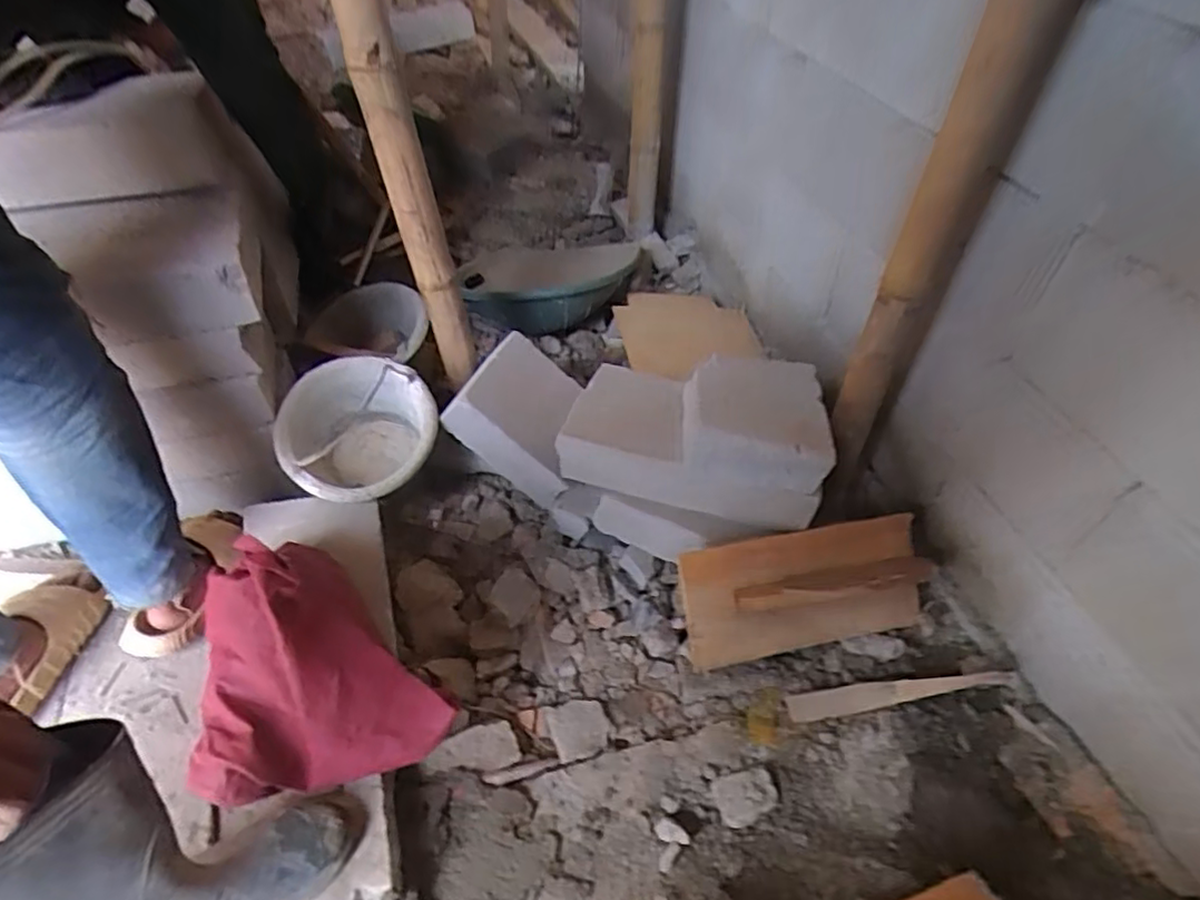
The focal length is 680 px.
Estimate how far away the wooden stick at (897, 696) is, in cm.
103.5
